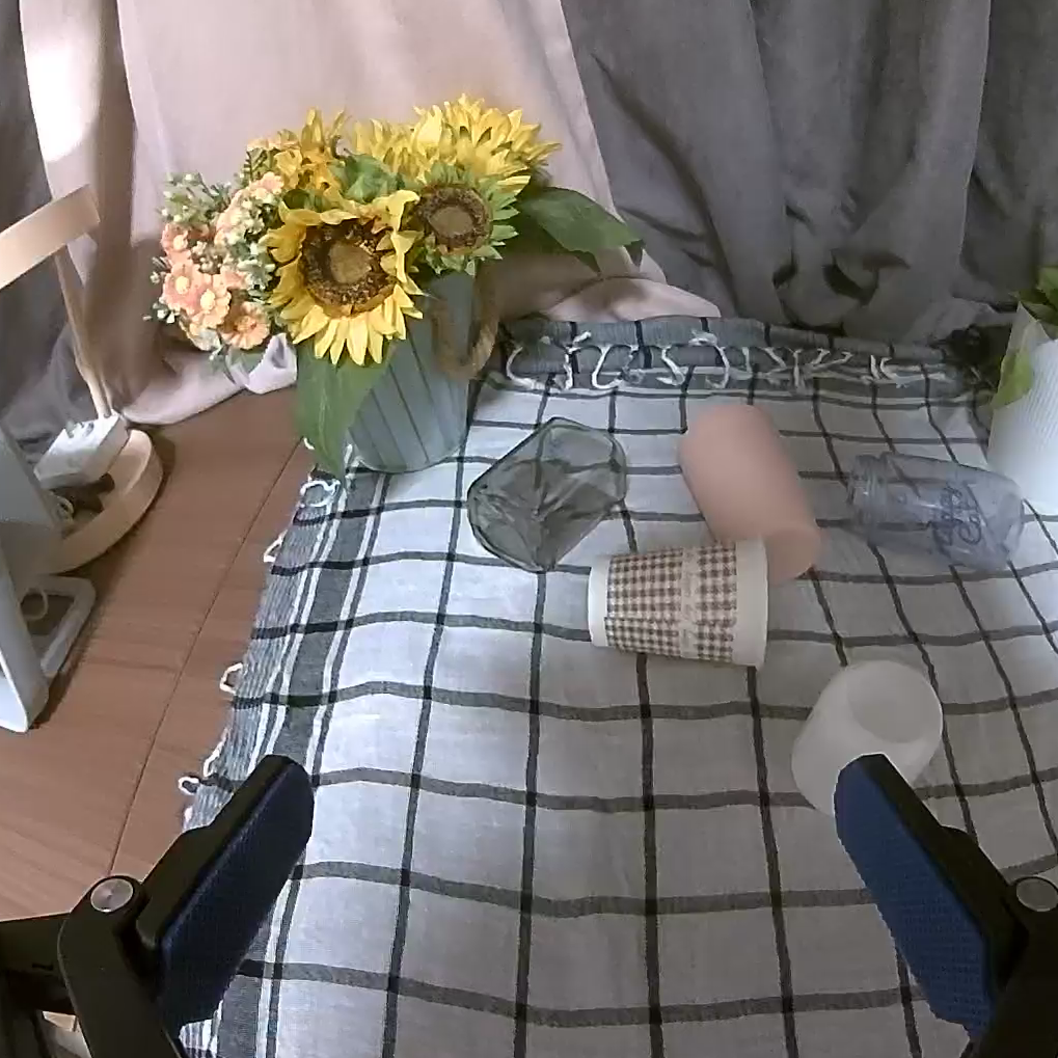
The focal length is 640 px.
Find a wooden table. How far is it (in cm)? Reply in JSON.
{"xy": [166, 622], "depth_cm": 39.3}
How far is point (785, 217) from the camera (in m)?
0.462
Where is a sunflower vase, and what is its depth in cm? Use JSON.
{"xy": [405, 394], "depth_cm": 42.2}
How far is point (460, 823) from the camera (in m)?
0.296
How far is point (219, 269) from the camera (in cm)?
27.8
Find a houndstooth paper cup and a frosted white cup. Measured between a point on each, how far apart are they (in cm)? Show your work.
Houndstooth paper cup: pixel (677, 591), depth: about 32.1 cm
Frosted white cup: pixel (869, 731), depth: about 25.3 cm
Gap across the image: about 9.8 cm
Depth gap = 32.1 - 25.3 = 6.8 cm
Straight-line distance = sqrt(gap across the image^2 + depth gap^2) = sqrt(9.8^2 + 6.8^2) = 11.9 cm
